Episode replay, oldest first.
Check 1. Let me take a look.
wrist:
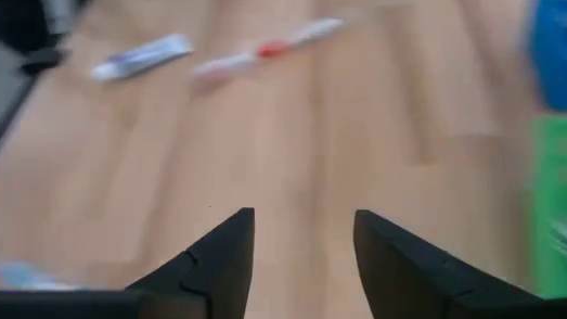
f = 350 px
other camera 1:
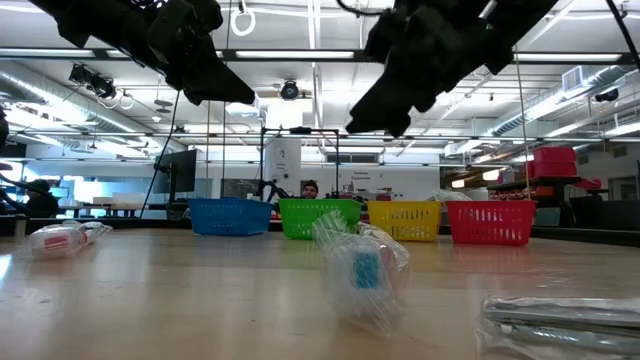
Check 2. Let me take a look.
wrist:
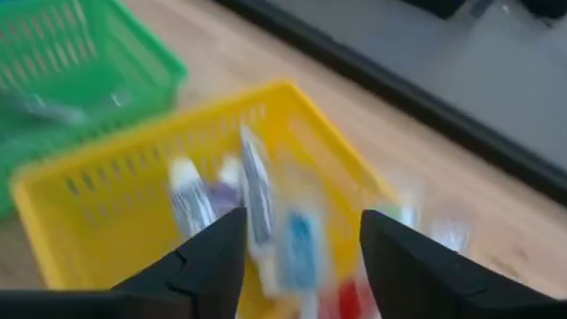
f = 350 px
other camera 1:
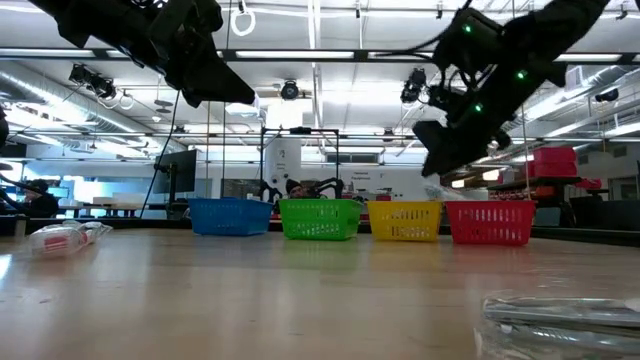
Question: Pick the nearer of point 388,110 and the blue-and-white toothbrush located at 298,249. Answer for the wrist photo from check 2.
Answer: The blue-and-white toothbrush located at 298,249

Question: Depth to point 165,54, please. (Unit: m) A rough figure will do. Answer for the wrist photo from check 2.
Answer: 0.21 m

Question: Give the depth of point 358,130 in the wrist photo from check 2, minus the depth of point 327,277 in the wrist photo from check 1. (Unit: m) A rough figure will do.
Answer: 0.06 m

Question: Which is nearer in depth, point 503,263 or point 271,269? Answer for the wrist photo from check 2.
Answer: Point 271,269

